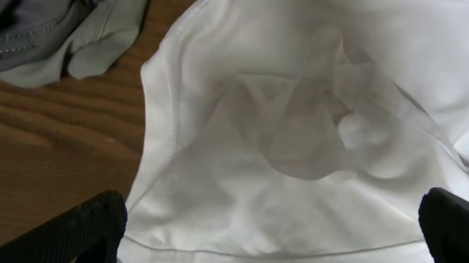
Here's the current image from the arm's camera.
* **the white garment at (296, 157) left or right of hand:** right
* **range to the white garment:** 0.204 m
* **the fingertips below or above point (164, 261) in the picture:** above
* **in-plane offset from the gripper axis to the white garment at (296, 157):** right 0.015 m; down 0.054 m
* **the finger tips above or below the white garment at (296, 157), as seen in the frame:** below
